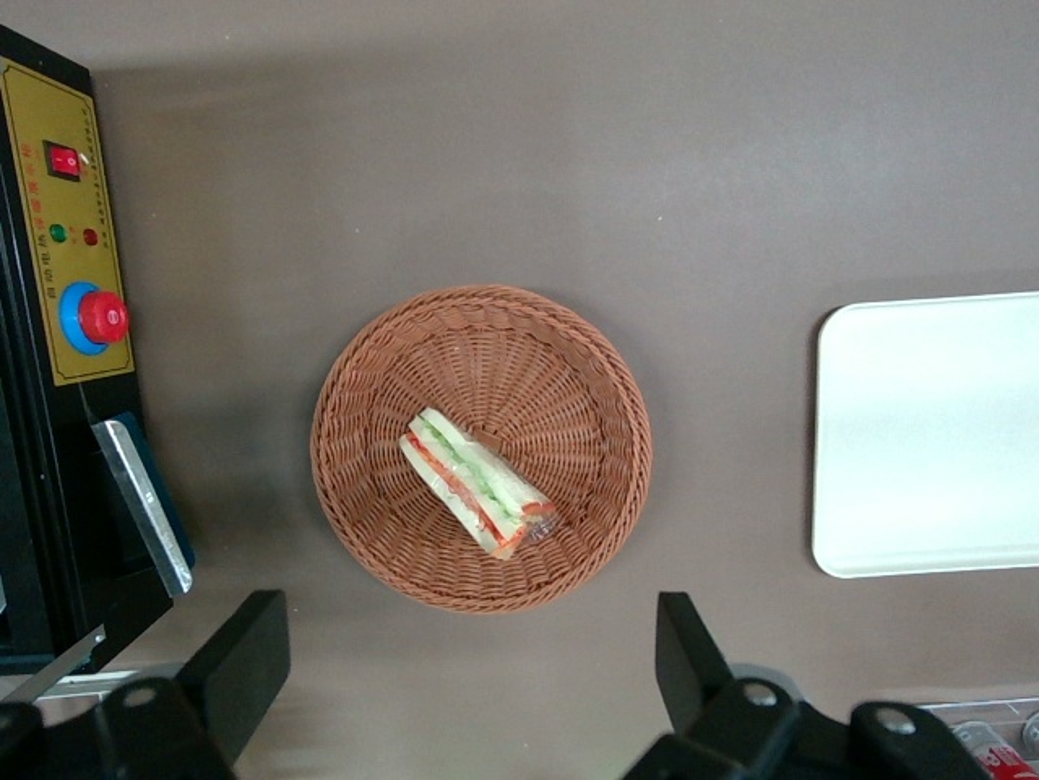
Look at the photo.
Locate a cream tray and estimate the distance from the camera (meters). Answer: (934, 441), 0.587 meters
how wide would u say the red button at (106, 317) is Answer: 0.036 meters.
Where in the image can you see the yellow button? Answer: No yellow button visible.
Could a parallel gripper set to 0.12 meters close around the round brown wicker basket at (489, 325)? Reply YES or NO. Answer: NO.
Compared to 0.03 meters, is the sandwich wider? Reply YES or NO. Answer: YES.
